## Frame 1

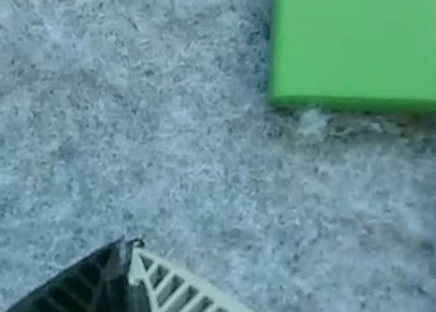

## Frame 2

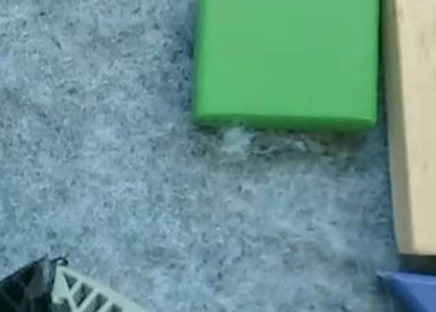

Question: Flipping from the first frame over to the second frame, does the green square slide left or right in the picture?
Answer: left

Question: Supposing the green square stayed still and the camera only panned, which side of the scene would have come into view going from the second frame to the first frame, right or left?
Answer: left

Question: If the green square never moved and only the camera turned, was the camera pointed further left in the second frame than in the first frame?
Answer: no

